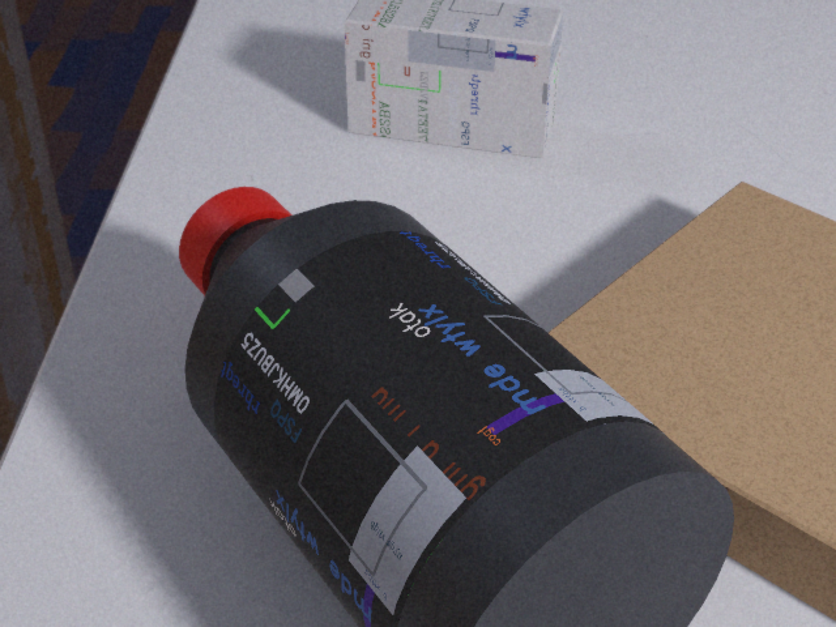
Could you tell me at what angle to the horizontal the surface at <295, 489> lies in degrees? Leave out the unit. 76
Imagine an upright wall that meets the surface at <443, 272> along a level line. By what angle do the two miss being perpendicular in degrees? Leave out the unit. 22
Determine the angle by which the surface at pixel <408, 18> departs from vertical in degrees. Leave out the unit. 90
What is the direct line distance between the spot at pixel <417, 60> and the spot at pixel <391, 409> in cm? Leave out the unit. 20
